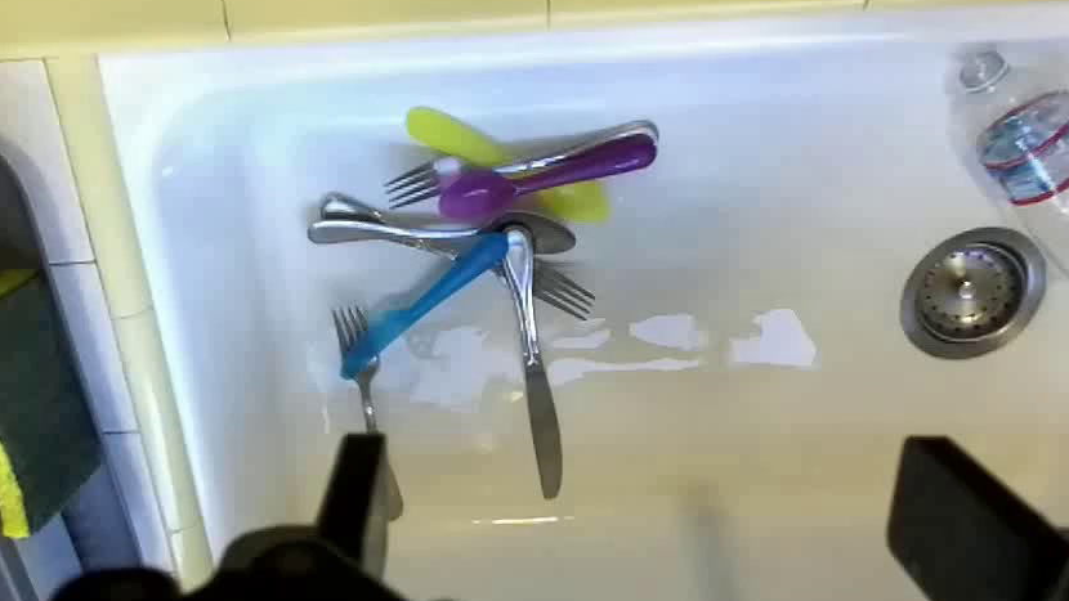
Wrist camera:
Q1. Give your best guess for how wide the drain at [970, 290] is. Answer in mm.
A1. About 107 millimetres

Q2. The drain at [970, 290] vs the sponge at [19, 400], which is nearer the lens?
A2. The sponge

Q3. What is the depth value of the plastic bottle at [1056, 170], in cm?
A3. About 64.0 centimetres

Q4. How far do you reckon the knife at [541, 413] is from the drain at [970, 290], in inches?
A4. About 13.4 inches

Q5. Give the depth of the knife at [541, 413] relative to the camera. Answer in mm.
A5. About 768 millimetres

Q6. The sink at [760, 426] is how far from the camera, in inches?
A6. About 30.6 inches

